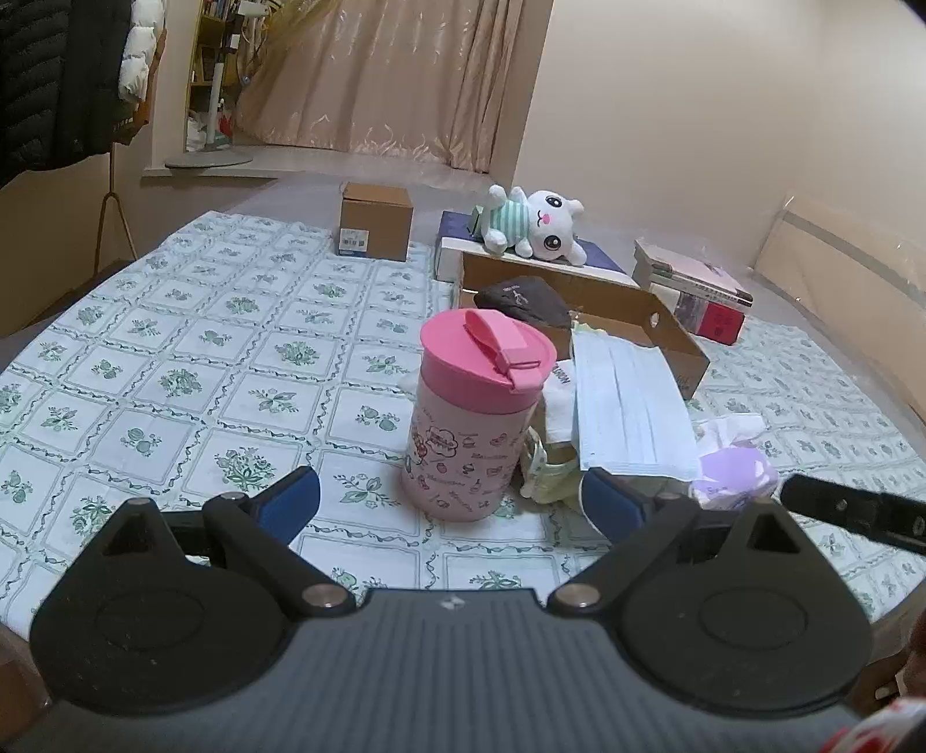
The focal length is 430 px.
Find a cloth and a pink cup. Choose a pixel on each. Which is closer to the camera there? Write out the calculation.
Cloth: at (174, 348), depth ≈ 40.1 cm
Pink cup: at (481, 417), depth ≈ 26.3 cm
Depths: 26.3 < 40.1
Closer: pink cup
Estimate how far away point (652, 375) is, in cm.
34.4
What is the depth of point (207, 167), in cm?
131.8
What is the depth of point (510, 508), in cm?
33.3
